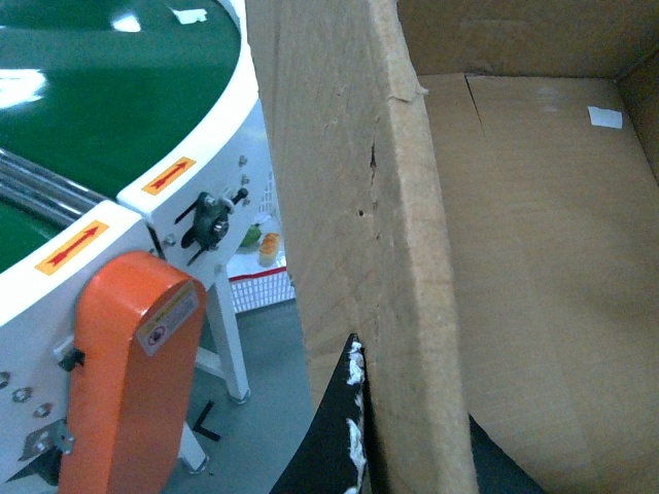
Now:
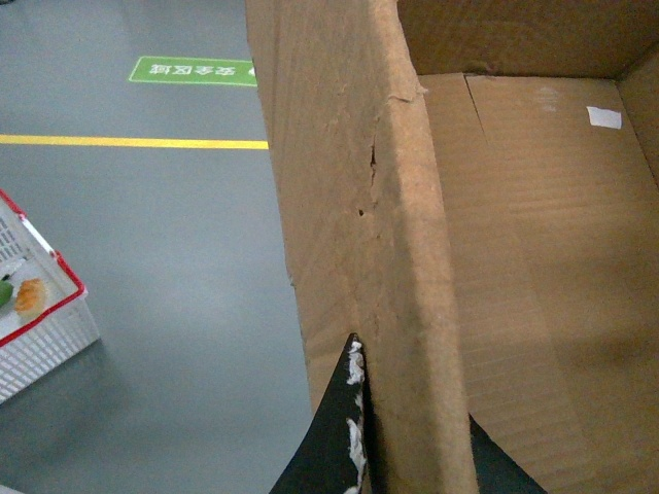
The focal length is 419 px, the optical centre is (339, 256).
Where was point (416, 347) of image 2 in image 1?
on the gripper
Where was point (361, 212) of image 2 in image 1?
moved
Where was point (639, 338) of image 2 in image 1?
out of view
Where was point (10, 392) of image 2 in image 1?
[245, 310]
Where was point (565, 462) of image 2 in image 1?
out of view
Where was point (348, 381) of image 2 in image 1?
on the gripper
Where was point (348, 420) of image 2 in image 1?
on the gripper
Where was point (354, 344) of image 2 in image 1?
on the gripper
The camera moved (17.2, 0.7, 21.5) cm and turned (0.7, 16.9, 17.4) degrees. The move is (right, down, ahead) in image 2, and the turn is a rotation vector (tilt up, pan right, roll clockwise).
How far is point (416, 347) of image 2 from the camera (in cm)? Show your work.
Match in image 1: it moves with the camera, so can't triangulate
Estimated depth ≈ 6.0 cm
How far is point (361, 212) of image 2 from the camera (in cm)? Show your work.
Match in image 1: it moved, so can't triangulate
Estimated depth ≈ 8.1 cm
